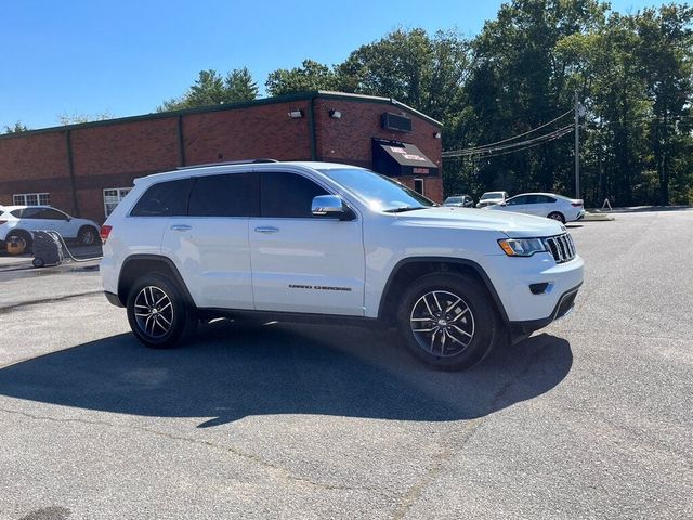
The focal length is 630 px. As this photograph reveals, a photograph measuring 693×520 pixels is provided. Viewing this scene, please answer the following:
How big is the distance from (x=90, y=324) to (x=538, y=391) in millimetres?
6048

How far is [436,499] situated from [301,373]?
2535mm

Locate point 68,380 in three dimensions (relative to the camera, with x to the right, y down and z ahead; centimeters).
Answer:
(-255, 111, 573)

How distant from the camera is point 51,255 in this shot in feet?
54.9

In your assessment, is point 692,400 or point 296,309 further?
point 296,309

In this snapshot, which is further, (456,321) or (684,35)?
(684,35)

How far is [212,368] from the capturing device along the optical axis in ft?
19.4

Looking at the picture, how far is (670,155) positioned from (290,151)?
46.1 meters

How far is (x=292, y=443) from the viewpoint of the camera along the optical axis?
407 cm

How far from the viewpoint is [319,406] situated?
187 inches

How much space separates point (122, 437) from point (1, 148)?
1146 inches

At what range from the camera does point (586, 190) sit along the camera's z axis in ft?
195

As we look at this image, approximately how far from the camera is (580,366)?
5426 millimetres

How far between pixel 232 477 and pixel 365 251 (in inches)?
99.2

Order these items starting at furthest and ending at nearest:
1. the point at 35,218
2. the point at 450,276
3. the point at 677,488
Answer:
the point at 35,218, the point at 450,276, the point at 677,488

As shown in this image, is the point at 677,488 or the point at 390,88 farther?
the point at 390,88

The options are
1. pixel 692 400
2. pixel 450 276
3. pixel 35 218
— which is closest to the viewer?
pixel 692 400

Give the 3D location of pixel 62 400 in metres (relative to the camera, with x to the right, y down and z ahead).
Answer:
(-2.36, 1.16, 5.19)

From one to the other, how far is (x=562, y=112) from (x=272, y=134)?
41.8m

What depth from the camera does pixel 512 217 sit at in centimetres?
579

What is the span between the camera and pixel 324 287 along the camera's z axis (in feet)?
19.0

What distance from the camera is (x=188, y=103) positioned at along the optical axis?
2995 inches

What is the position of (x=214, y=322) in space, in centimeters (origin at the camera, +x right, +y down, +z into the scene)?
(-171, 81, 815)
